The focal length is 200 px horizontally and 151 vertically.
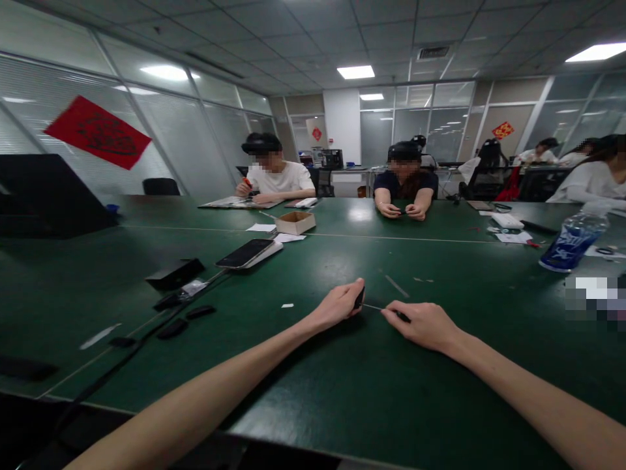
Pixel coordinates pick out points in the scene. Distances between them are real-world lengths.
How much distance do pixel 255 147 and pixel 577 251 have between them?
1555mm

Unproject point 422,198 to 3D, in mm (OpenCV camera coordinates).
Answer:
(540, -242, 918)

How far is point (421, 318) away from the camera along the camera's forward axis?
0.270 meters

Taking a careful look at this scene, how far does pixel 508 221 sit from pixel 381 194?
0.597 metres

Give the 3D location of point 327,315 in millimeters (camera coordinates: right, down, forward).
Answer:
(24, 167, 321)

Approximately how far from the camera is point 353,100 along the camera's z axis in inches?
162.37

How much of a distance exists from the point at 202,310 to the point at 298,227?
0.428 metres

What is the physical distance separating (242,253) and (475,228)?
2.645ft

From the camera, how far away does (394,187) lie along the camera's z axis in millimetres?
1180

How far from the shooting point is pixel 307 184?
1.406 metres

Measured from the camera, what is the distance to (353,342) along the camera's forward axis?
1.037 feet

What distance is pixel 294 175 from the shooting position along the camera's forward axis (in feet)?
4.763

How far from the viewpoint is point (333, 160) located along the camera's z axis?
312.6 cm

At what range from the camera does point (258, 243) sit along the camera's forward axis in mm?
656

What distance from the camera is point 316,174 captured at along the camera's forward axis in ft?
4.928

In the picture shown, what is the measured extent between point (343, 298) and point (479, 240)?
1.891 ft

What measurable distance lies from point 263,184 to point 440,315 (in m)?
1.546

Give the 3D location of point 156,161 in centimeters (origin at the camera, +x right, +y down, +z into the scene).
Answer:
(-219.3, -141.8, 359.4)
